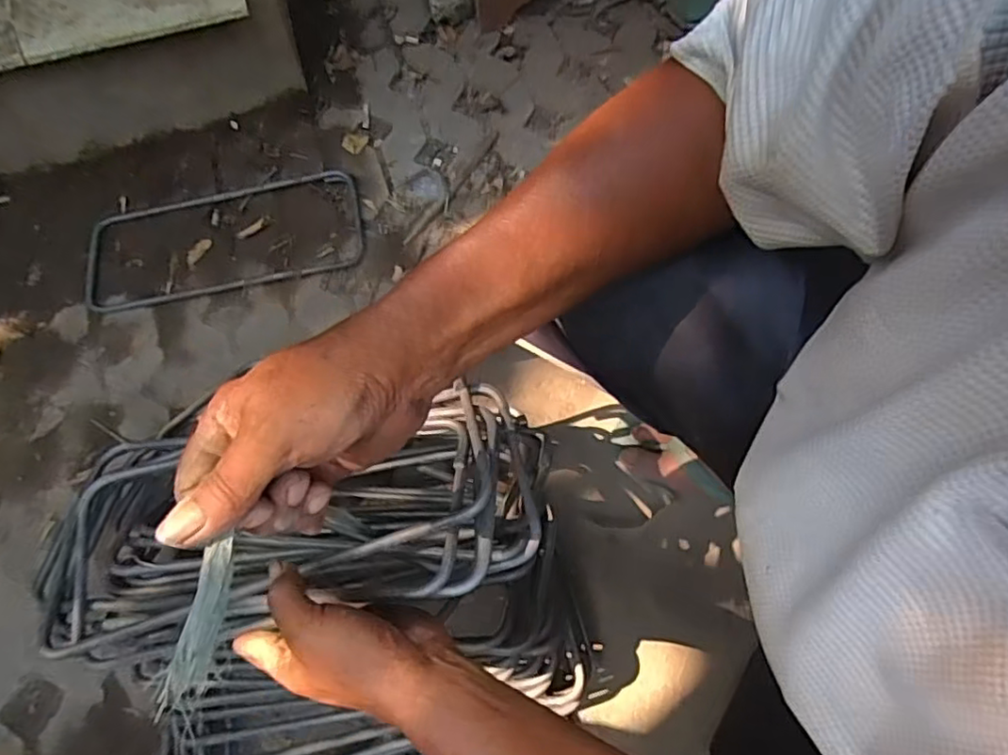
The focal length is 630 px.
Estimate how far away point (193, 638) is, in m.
0.25
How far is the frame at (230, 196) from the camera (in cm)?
78.6
